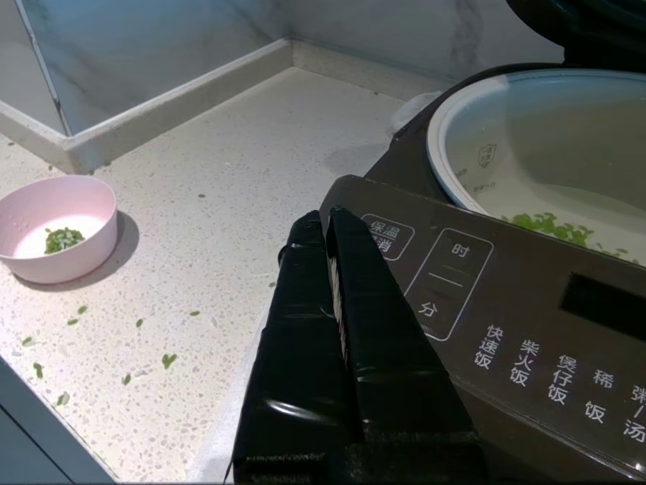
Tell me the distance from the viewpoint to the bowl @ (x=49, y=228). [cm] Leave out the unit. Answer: 45.1
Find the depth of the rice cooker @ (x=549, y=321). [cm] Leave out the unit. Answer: 14.8
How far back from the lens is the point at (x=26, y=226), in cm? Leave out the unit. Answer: 43.9
